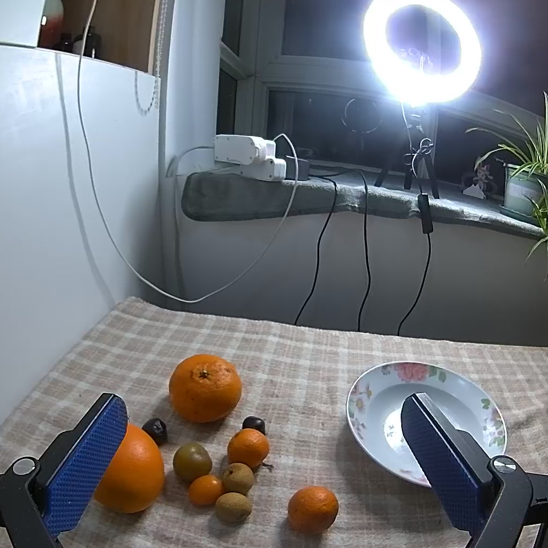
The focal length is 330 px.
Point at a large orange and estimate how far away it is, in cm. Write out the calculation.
Location: (203, 383)
Endpoints: (169, 388), (241, 388)
Size in the image = 241 - 169 = 72 px
Actual size: about 7.1 cm
Depth = focal length * actual size / size in the image = 330 * 7.1 / 72 = 32.5 cm
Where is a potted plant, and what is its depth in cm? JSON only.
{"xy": [533, 185], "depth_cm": 47.1}
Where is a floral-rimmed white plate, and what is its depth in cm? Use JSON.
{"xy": [378, 392], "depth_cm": 33.2}
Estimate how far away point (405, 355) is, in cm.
42.9
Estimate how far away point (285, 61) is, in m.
1.06
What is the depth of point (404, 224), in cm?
52.8
